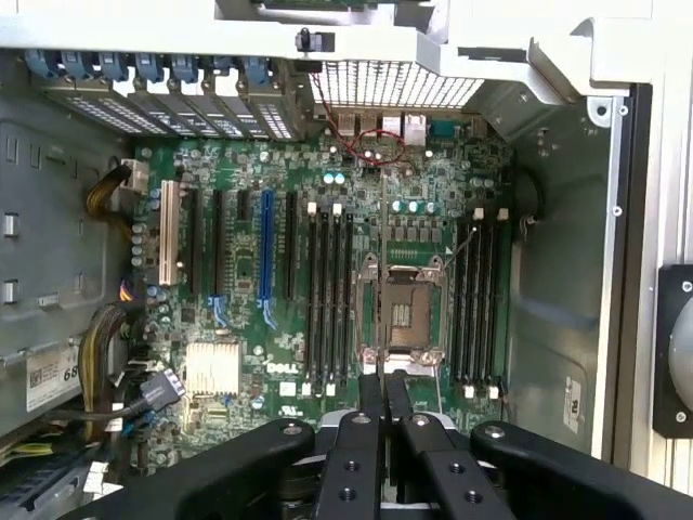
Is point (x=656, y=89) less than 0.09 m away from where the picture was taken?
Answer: No.
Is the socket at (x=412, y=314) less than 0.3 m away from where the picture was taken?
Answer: No.
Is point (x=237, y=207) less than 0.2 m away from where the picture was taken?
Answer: No.
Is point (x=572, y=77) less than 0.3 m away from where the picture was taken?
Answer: Yes.
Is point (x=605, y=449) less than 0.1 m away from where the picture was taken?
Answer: No.
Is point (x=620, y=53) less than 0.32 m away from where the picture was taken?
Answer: Yes.
